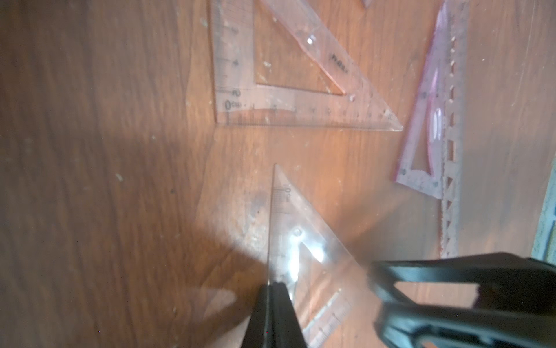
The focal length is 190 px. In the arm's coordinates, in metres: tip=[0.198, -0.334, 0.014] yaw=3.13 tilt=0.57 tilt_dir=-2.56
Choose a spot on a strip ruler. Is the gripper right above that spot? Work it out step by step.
Strip ruler: at (453, 151)
Where the gripper would land: (272, 285)
Gap right in the picture ≈ 0.165 m
Gap up in the picture ≈ 0.059 m
Picture right, in the arm's axes = (cos(yaw), sin(yaw)) = (cos(3.13), sin(3.13)) = (-1.000, 0.012)
Picture up, in the arm's axes = (-sin(yaw), cos(yaw)) = (-0.012, -1.000)
Move = gap right × picture right + gap up × picture up = 0.165 × (-1.000, 0.012) + 0.059 × (-0.012, -1.000) = (-0.166, -0.057) m
New position = tip + move = (0.198, -0.334) + (-0.166, -0.057) = (0.032, -0.391) m
Distance to move = √((-0.166)² + (-0.057)²) = 0.176 m
Lined up (within 0.02 m)? 0.176 ≥ 0.02, so no
